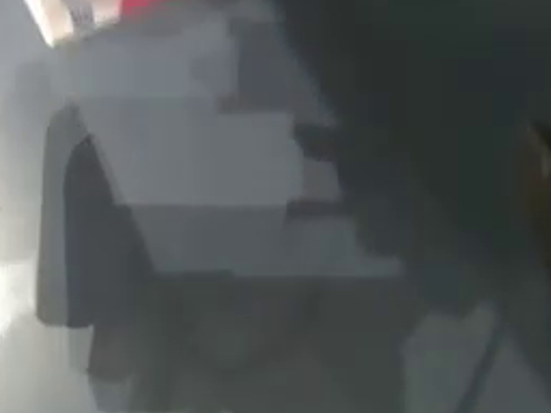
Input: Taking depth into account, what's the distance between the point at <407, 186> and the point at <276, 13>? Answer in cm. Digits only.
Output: 5.7
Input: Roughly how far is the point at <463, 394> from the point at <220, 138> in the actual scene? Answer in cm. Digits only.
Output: 9.3
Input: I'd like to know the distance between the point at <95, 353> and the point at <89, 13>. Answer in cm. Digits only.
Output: 8.2
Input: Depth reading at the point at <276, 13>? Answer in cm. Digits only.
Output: 18.5
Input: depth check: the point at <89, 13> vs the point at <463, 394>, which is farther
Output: point at <463, 394>
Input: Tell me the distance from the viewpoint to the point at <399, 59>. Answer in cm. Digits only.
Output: 19.4
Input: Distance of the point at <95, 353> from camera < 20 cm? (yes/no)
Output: yes
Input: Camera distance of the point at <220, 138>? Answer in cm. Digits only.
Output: 18.0
